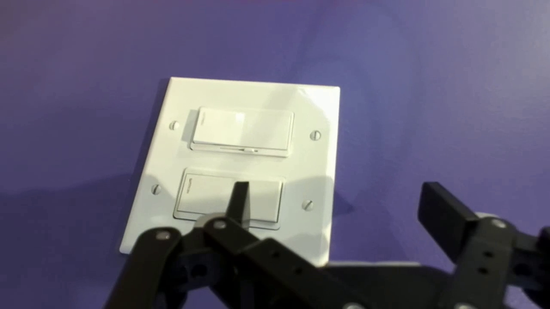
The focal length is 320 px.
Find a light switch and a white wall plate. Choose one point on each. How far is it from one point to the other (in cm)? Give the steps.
Light switch: at (211, 195), depth ≈ 19.5 cm
White wall plate: at (241, 164), depth ≈ 20.1 cm
Gap in the image plane ≈ 2.6 cm
Depth gap = 20.1 − 19.5 = 0.6 cm
Distance = √(gap in the image plane² + depth gap²) = √(2.6² + 0.6²) = 2.7 cm
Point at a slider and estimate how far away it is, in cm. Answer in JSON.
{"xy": [251, 150], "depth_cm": 20.2}
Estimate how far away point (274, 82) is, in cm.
22.9
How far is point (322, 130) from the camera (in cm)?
20.4
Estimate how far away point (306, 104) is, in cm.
21.3
